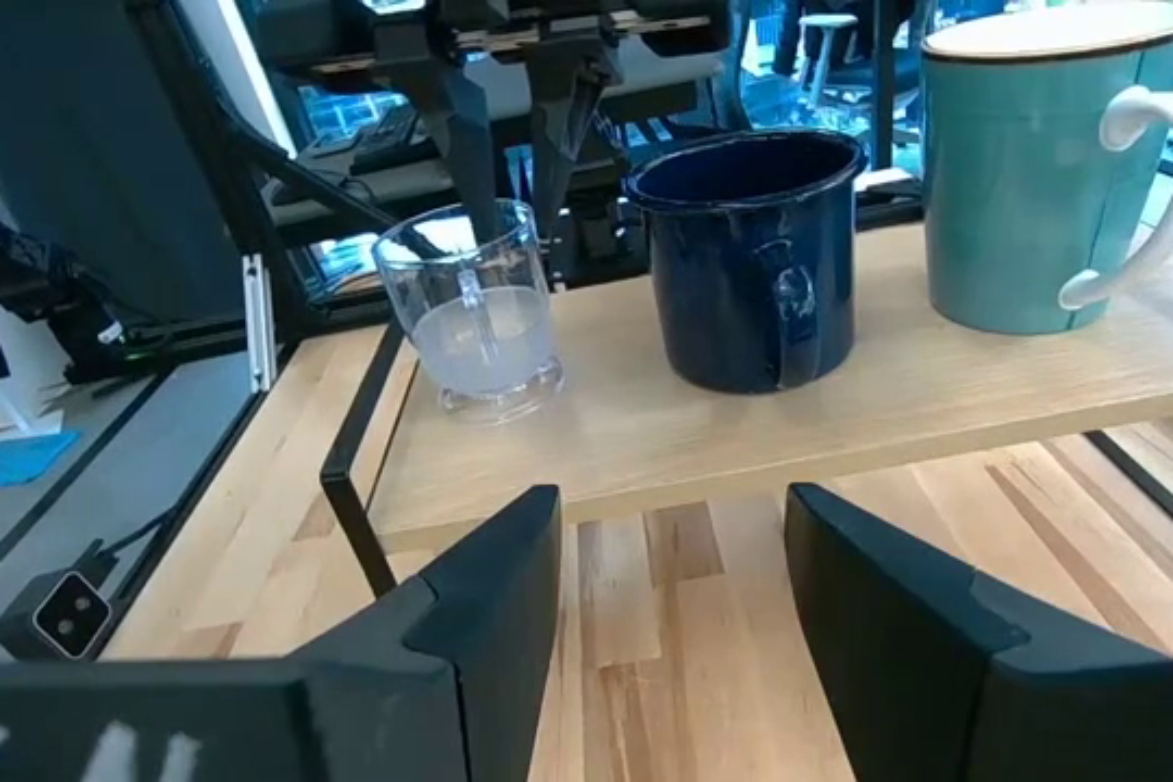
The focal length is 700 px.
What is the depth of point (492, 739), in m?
0.068
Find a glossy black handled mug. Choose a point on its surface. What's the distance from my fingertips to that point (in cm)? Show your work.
Where the fingertips would meet: at (681, 511), depth ≈ 10.9 cm
Glossy black handled mug: at (743, 220), depth ≈ 26.1 cm
Forward = object depth − fingertip depth = 26.1 − 10.9 = 15.2 cm
Right of the fingertips ≈ 3.8 cm
Down from the fingertips ≈ -8.2 cm
Total distance = √(forward² + right² + down²) = √(15.2² + 3.8² + (-8.2)²) = 17.7 cm
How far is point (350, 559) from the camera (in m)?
0.488
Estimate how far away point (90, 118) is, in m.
2.444
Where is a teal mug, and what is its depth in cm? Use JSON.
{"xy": [1052, 79], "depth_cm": 24.7}
